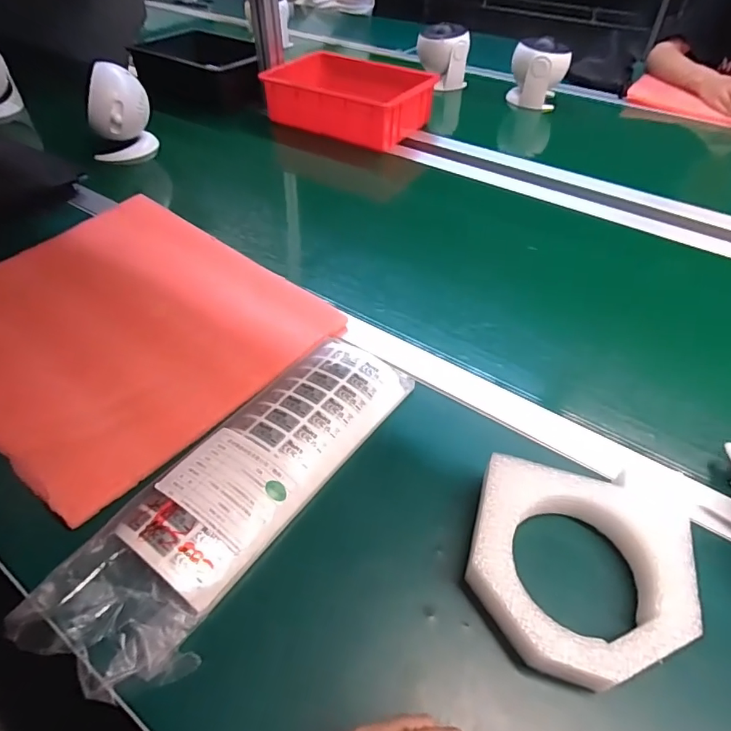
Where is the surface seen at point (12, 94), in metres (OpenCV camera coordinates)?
(-0.727, -0.557, 0.995)

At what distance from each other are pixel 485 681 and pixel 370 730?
0.09 metres

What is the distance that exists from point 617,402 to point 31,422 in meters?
0.55

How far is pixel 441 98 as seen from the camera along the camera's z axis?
3.631 feet

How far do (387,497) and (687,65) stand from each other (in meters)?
1.23

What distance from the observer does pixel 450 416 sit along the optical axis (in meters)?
0.46

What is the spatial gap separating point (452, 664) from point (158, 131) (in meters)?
0.97

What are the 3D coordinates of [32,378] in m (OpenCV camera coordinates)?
(-0.313, 0.012, 0.455)

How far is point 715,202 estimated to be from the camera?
134.0 cm

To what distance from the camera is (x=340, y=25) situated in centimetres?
174.1

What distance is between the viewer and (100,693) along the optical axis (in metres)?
0.31

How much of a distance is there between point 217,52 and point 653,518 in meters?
1.28

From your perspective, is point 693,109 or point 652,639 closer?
point 652,639

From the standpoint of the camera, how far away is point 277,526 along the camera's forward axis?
1.244 feet

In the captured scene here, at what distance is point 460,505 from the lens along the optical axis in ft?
1.32

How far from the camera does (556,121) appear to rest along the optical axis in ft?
3.64

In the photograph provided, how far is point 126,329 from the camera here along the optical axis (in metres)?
0.51

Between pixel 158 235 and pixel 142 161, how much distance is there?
0.36m

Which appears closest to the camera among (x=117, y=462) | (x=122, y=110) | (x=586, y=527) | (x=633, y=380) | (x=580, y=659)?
(x=580, y=659)

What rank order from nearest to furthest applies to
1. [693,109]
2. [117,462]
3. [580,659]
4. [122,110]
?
[580,659], [117,462], [122,110], [693,109]

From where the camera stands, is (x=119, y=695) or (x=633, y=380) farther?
(x=633, y=380)

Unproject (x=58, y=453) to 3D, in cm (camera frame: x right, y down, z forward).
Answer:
(-26.3, 7.6, 41.4)

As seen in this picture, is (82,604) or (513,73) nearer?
(82,604)
